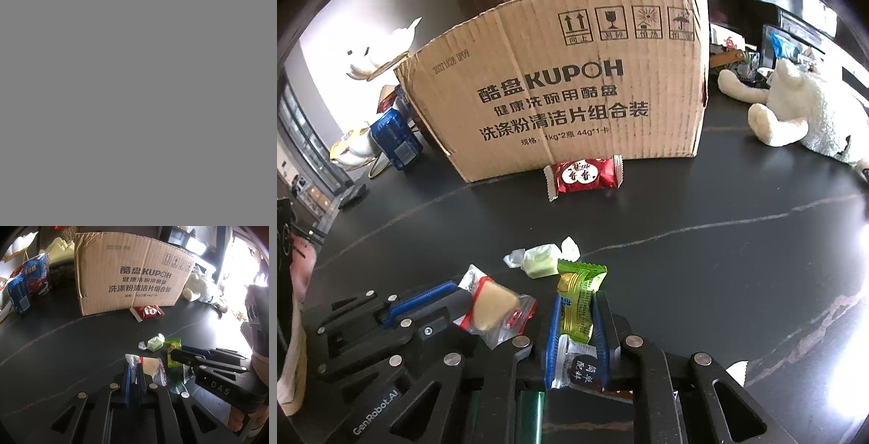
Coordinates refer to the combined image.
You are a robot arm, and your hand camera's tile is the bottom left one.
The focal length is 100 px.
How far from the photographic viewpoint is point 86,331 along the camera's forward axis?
0.534ft

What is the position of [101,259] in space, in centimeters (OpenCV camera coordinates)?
(-4.4, -11.0, 10.4)

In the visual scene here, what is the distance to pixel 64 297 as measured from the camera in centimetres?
21.1

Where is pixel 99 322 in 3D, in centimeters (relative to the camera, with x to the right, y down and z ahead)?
(-6.2, -3.2, 18.0)

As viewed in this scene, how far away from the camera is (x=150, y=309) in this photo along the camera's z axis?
7.78 inches

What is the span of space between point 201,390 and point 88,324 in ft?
0.764

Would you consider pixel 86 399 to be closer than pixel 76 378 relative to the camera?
Yes

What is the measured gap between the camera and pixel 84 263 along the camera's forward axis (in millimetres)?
99

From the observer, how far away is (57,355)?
12.7 centimetres

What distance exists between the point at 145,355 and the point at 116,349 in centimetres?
4.7

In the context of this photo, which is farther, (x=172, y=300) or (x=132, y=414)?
(x=172, y=300)

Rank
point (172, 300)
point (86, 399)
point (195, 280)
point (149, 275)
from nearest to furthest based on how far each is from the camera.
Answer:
point (86, 399), point (149, 275), point (172, 300), point (195, 280)

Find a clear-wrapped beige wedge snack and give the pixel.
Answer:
(148, 366)

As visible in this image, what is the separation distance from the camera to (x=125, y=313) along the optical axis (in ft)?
0.676

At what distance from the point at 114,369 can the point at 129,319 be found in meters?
0.104

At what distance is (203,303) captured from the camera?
357mm

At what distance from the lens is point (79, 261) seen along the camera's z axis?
9.4 centimetres

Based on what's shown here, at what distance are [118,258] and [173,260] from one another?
0.333 ft
